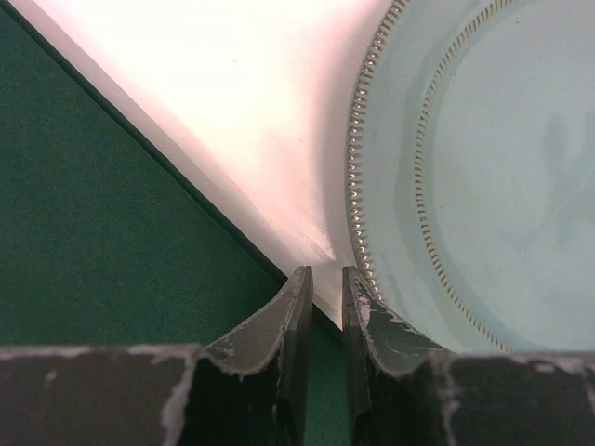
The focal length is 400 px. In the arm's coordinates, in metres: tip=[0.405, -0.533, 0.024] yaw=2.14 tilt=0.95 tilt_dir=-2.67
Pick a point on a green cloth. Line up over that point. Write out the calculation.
Green cloth: at (88, 255)
Spot straight below the gripper: (325, 273)
Error right in the picture: about -0.081 m
Error up in the picture: about 0.007 m
Picture right, in the arm's axes = (cos(yaw), sin(yaw)) = (cos(2.14), sin(2.14)) = (-0.539, 0.842)
Picture up, in the arm's axes = (-sin(yaw), cos(yaw)) = (-0.842, -0.539)
Move = error right * picture right + error up * picture up = -0.081 * (-0.539, 0.842) + 0.007 * (-0.842, -0.539) = (0.038, -0.072) m
New position = tip + move = (0.405, -0.533) + (0.038, -0.072) = (0.443, -0.605) m
Distance to move = sqrt(0.038^2 + (-0.072)^2) = 0.081 m
Lined up already (within 0.02 m)? 0.081 >= 0.02, so no
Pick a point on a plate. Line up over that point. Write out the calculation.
Plate: at (535, 137)
Spot straight below the gripper: (325, 273)
Error right in the picture: about 0.084 m
Error up in the picture: about 0.053 m
Picture right, in the arm's axes = (cos(yaw), sin(yaw)) = (cos(2.14), sin(2.14)) = (-0.539, 0.842)
Picture up, in the arm's axes = (-sin(yaw), cos(yaw)) = (-0.842, -0.539)
Move = error right * picture right + error up * picture up = 0.084 * (-0.539, 0.842) + 0.053 * (-0.842, -0.539) = (-0.090, 0.042) m
New position = tip + move = (0.405, -0.533) + (-0.090, 0.042) = (0.315, -0.491) m
Distance to move = sqrt((-0.090)^2 + 0.042^2) = 0.099 m
Lined up already (within 0.02 m)? 0.099 >= 0.02, so no
